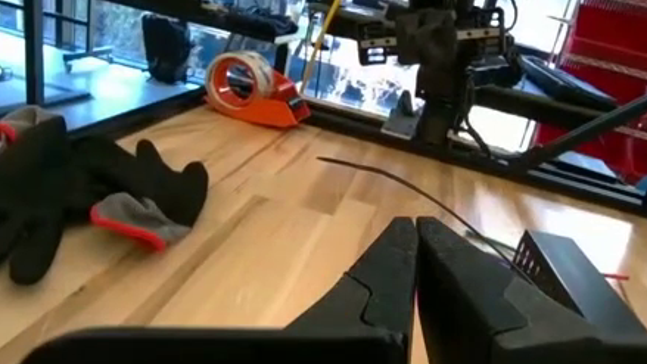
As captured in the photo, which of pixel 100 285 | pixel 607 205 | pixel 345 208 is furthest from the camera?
pixel 607 205

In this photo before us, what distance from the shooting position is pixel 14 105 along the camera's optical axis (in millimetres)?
3151

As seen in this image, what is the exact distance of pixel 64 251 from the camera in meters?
0.386

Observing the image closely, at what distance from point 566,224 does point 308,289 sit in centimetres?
42.8

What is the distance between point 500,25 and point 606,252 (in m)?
0.318

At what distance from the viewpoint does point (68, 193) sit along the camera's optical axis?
1.368ft

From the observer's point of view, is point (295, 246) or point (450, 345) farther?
point (295, 246)

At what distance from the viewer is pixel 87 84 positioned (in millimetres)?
3719

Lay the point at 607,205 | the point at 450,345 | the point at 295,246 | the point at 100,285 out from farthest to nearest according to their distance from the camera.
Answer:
the point at 607,205, the point at 295,246, the point at 100,285, the point at 450,345

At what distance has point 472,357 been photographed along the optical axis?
7.2cm

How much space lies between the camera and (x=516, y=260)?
477mm

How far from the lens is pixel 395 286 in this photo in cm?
7.2

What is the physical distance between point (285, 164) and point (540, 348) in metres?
0.595

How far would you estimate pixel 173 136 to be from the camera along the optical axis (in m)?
0.655

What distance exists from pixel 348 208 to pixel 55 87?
362.7 cm

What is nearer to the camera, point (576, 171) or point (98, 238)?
point (98, 238)

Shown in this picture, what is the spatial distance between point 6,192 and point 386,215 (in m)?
0.356

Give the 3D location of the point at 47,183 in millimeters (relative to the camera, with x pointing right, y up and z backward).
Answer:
(-224, -1, -413)

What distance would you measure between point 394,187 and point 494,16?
25.2cm

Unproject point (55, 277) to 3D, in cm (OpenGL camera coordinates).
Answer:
(-18.6, -6.7, -35.6)

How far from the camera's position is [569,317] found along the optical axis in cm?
6.0

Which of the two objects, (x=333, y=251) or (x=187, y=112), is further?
(x=187, y=112)

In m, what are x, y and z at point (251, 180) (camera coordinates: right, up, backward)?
(-0.083, 0.002, -0.574)
